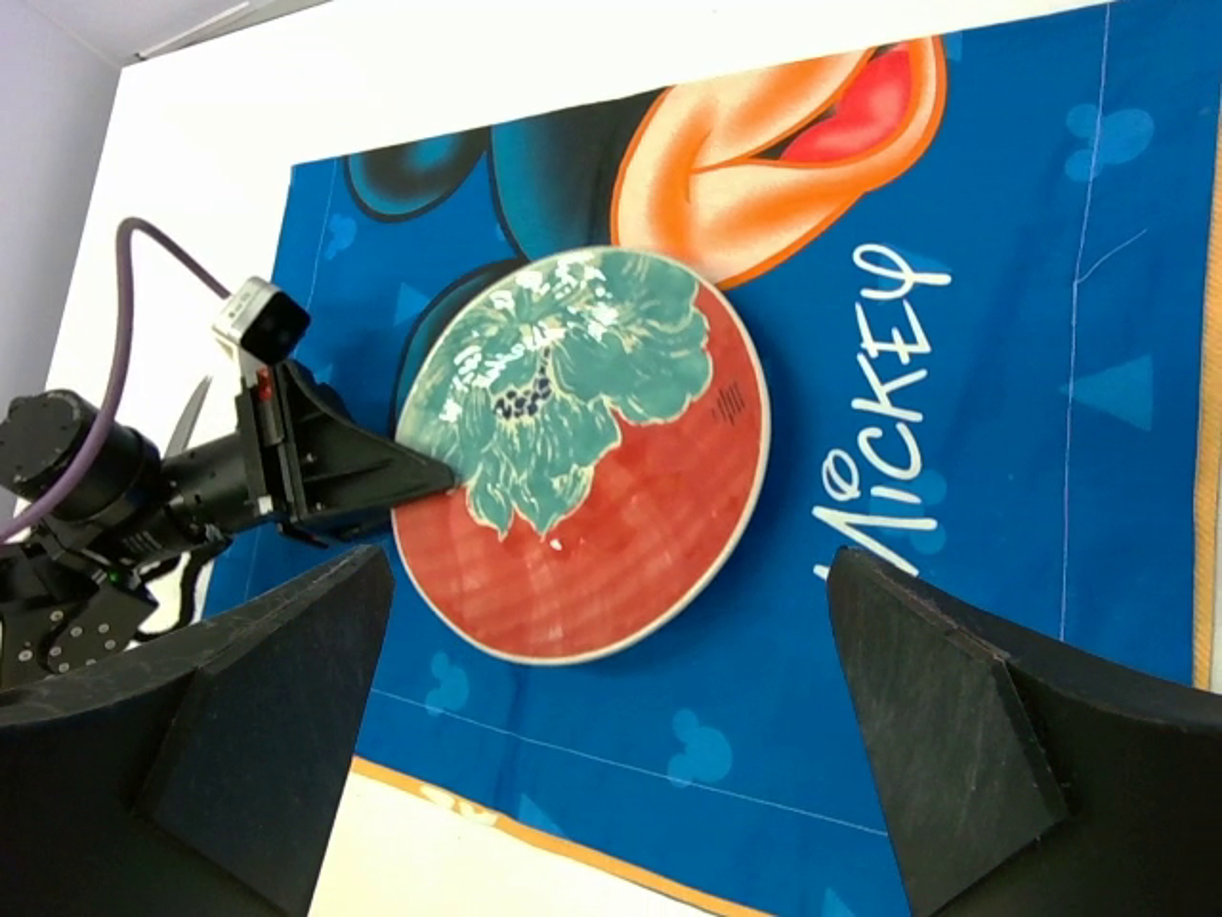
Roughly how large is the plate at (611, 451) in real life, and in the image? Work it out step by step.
Physical size ≈ 21.6 cm
Opposite edges: (573, 661), (591, 249)
Apparent size = √((591 − 573)² + (661 − 249)²) = 412 px
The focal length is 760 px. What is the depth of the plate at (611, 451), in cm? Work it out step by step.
Depth = focal length × physical size / apparent size = 760 × 21.6 / 412 = 39.8 cm
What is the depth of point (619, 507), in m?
0.379
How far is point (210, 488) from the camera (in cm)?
41.3
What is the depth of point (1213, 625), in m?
0.270
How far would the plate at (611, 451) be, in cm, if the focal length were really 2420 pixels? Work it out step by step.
Depth = focal length × physical size / apparent size = 2420 × 21.6 / 412 = 126.9 cm
